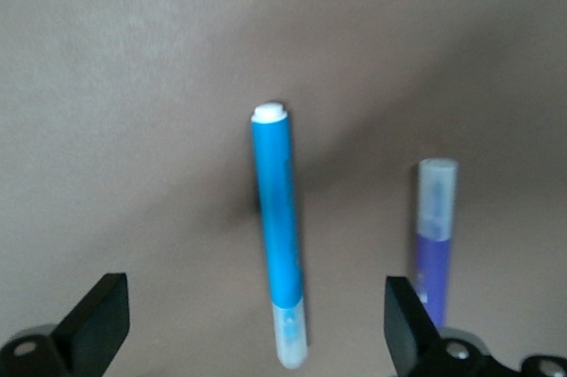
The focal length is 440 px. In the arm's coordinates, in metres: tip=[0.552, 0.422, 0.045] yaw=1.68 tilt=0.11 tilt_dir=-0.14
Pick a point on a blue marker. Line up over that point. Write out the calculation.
Blue marker: at (271, 124)
Where the gripper would land: (268, 237)
Error right in the picture ≈ 0.003 m
Error up in the picture ≈ 0.054 m
Picture right, in the arm's axes = (cos(yaw), sin(yaw)) = (cos(1.68), sin(1.68)) = (-0.109, 0.994)
Picture up, in the arm's axes = (-sin(yaw), cos(yaw)) = (-0.994, -0.109)
Move = error right · picture right + error up · picture up = 0.003 · (-0.109, 0.994) + 0.054 · (-0.994, -0.109) = (-0.054, -0.003) m
Goal = tip + move = (0.552, 0.422) + (-0.054, -0.003) = (0.498, 0.419) m
Distance to move = √((-0.054)² + (-0.003)²) = 0.054 m
Lined up before moving (within 0.02 m)? 0.054 ≥ 0.02, so no
